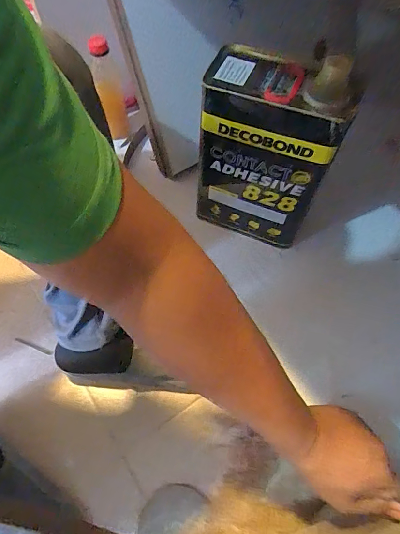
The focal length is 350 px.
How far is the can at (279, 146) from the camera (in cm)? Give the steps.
Edge pixels: (279, 56), (280, 248)
True size ≈ 27.2 cm
Apparent size = √((280 - 279)² + (248 - 56)²) = 192 px
Distance = focal length · true size / apparent size = 350 · 27.2 / 192 = 49.6 cm
